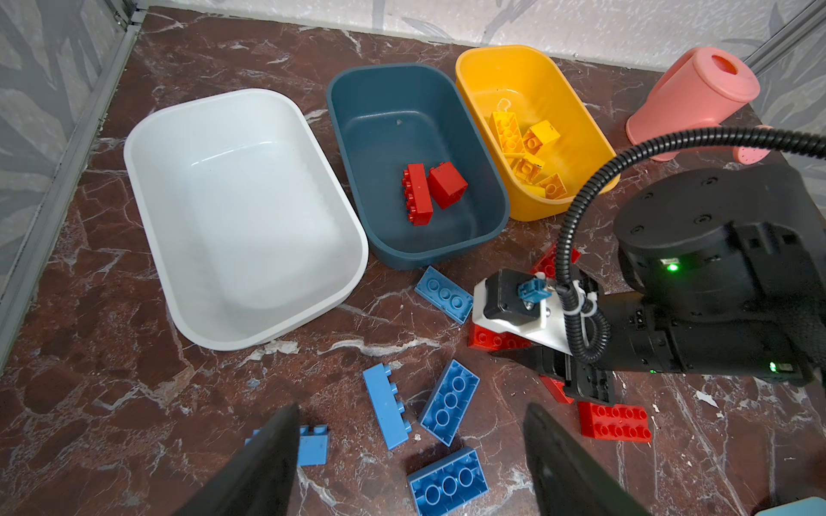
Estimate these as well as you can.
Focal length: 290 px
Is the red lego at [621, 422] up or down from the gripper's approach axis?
Down.

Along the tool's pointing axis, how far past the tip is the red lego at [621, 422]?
~5.1 inches.

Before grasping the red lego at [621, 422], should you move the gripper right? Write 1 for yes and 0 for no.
1

